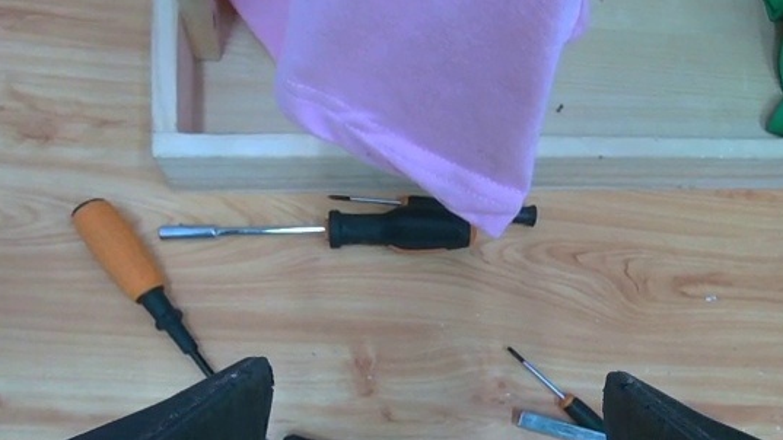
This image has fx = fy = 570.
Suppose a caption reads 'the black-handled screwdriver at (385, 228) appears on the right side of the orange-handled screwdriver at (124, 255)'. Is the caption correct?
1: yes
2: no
1
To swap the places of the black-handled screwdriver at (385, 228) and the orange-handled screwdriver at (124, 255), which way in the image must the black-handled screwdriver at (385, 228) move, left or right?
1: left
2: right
1
